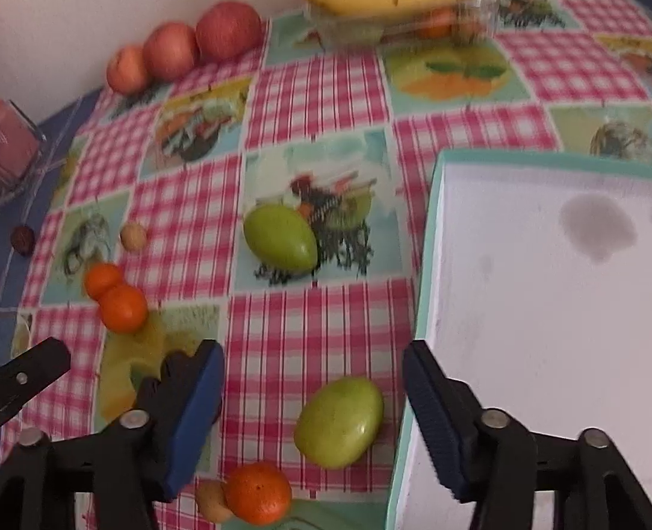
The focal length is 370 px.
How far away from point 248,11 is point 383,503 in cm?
46.5

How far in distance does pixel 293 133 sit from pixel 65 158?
14.38 inches

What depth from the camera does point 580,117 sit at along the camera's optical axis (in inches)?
8.64

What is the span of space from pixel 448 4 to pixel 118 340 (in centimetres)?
39.8

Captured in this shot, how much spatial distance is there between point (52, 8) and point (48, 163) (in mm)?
248

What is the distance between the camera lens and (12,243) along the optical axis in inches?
13.21

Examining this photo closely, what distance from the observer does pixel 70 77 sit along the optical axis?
0.450 metres

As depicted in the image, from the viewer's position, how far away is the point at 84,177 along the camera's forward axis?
0.363 metres

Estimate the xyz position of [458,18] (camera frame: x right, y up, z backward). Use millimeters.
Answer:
(122, 219, -262)

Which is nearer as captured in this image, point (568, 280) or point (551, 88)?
point (568, 280)

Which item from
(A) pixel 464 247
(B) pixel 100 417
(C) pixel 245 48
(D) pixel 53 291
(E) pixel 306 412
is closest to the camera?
(E) pixel 306 412

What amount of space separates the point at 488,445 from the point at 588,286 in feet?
0.547

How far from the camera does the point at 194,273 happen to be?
264 mm

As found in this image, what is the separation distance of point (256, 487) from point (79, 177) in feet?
1.313

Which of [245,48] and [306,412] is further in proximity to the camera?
[245,48]

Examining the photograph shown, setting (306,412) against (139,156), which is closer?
(306,412)

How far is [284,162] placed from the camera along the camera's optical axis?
279 mm

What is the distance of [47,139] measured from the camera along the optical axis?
464 millimetres

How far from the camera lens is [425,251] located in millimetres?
198

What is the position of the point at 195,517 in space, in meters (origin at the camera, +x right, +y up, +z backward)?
(-0.081, -0.163, -0.186)

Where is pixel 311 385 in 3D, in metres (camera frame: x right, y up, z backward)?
(-0.008, -0.070, -0.209)

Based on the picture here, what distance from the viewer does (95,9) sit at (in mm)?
355

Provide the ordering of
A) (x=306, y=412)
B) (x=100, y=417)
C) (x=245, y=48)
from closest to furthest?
(x=306, y=412)
(x=100, y=417)
(x=245, y=48)
